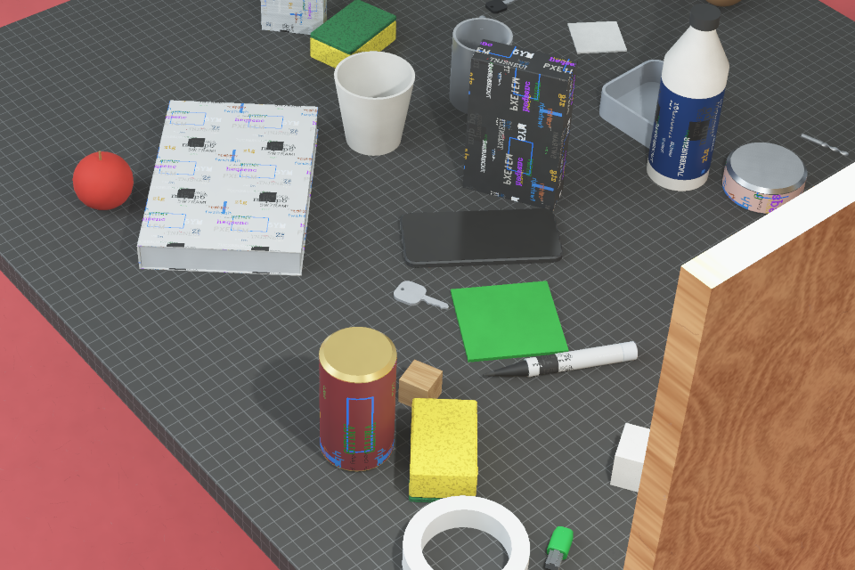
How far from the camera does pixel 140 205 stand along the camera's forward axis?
68.20 inches

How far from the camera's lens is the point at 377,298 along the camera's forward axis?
1644 mm

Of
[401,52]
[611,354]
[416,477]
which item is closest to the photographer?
[416,477]

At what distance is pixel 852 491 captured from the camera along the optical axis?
1097mm

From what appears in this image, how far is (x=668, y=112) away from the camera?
1723mm

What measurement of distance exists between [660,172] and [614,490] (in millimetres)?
430

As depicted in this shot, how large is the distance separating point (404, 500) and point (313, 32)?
66.2 cm

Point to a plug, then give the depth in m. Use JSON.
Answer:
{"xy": [558, 547], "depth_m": 1.413}

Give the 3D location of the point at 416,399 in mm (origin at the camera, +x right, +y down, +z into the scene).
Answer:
(-10, 102, 1494)

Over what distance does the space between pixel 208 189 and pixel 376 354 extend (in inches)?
14.69

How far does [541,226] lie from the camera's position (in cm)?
171.8

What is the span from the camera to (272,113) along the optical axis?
180.1 centimetres

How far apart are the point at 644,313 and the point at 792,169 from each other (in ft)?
0.834

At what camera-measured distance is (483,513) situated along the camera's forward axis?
1424 millimetres

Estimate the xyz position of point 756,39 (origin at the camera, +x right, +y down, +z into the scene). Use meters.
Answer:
(0.390, -0.291, 1.990)

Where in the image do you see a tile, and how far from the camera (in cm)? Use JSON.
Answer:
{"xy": [597, 37], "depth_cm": 197.7}

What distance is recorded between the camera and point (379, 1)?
6.626 ft

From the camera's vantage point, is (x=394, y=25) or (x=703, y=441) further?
(x=394, y=25)

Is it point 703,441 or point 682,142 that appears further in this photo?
point 682,142
